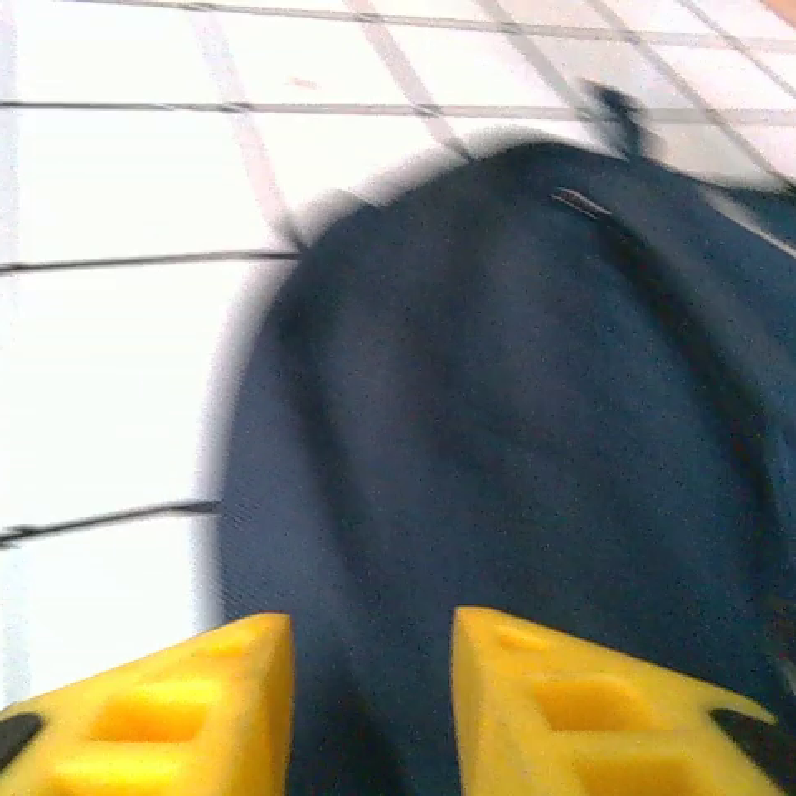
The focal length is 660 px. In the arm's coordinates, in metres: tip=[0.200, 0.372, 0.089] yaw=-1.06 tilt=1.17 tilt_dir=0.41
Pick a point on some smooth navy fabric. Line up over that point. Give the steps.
Smooth navy fabric: pixel (521, 415)
Where the gripper would land: (300, 752)
Offset right in the picture ~ 0.059 m
Offset up in the picture ~ 0.089 m
Picture right, in the arm's axes = (cos(yaw), sin(yaw)) = (cos(-1.06), sin(-1.06)) = (0.489, -0.872)
Picture up, in the arm's axes = (-sin(yaw), cos(yaw)) = (0.872, 0.489)
Move = offset right * picture right + offset up * picture up = 0.059 * (0.489, -0.872) + 0.089 * (0.872, 0.489) = (0.106, -0.008) m
Goal = tip + move = (0.200, 0.372) + (0.106, -0.008) = (0.306, 0.364) m
Length of the move = sqrt(0.106**2 + (-0.008)**2) = 0.106 m
Lined up to begin with (within 0.02 m)? 0.106 >= 0.02, so no
